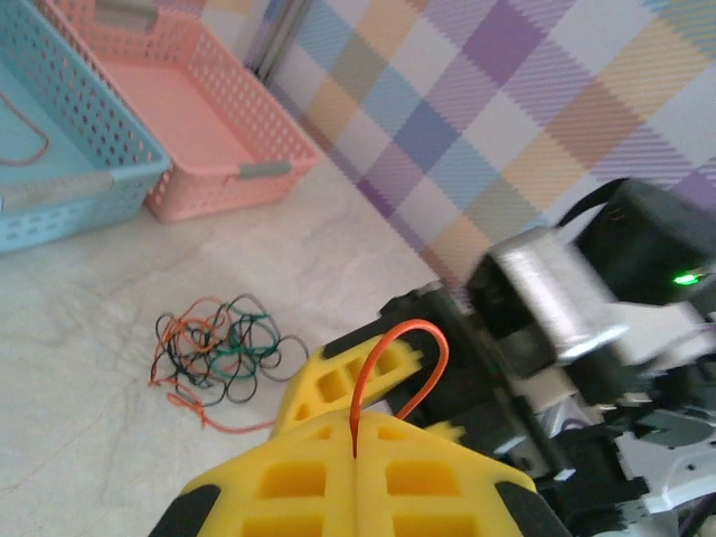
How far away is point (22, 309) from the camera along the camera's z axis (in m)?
0.329

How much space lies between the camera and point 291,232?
1.863ft

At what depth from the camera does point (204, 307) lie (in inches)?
16.58

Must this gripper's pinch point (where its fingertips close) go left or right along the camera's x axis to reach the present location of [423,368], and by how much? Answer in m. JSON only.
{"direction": "right", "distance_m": 0.028}

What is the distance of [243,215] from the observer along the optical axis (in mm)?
536

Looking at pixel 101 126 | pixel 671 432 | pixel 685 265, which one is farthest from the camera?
pixel 101 126

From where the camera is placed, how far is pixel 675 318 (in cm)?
13.7

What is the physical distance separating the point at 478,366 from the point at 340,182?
57.6cm

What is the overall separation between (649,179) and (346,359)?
59.3 cm

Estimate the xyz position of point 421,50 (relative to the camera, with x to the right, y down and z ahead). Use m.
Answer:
(0.111, -0.349, 0.695)

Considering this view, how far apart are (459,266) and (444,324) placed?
59.6 cm

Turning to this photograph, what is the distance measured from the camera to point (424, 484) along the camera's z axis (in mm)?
73

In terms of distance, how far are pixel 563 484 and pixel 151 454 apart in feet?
1.119

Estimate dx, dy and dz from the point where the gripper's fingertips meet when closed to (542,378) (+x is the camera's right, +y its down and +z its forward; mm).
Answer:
(69, 5, 67)

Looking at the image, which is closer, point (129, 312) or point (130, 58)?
point (129, 312)

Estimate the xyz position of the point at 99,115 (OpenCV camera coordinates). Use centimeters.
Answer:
(-24.7, -15.1, 42.5)

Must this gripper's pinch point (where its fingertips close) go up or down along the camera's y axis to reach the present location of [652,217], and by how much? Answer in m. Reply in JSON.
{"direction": "up", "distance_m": 0.057}

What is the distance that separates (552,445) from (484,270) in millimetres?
84

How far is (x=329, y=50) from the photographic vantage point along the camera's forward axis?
0.781 meters

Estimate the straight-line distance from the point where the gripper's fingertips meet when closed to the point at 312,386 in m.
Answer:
0.077

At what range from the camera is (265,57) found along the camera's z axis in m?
0.823

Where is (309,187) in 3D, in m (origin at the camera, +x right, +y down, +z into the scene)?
(-0.063, -0.123, 0.658)

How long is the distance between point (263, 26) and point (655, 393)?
0.811 m

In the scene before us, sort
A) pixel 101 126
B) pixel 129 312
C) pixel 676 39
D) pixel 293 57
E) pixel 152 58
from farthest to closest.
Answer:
pixel 293 57, pixel 152 58, pixel 676 39, pixel 101 126, pixel 129 312

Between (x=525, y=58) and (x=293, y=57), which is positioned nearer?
(x=525, y=58)

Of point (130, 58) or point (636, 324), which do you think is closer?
point (636, 324)

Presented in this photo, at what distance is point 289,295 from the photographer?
0.494 meters
